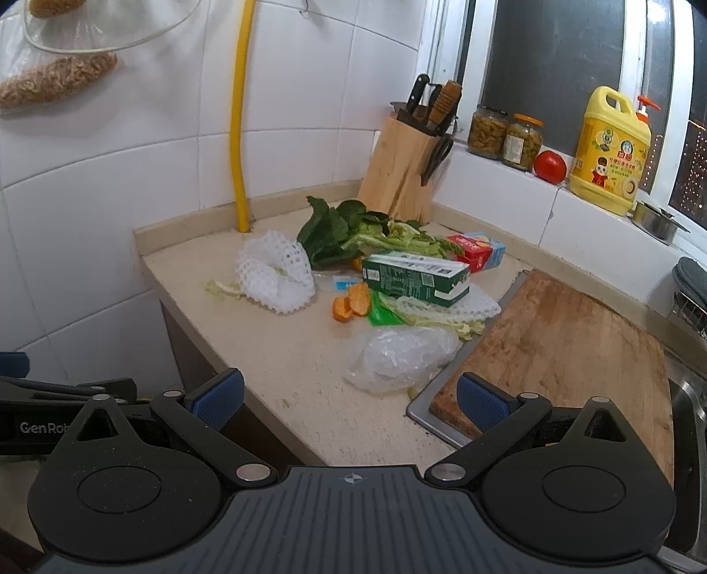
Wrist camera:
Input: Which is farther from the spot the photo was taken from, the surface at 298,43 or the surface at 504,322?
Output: the surface at 298,43
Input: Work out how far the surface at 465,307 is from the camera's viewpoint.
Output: 37.5 centimeters
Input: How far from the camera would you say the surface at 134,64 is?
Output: 29.2 centimeters
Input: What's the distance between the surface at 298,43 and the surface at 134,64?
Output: 30.3 centimeters
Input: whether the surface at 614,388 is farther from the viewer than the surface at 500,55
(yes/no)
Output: no
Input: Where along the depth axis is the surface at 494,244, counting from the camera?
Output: 54.7 centimeters
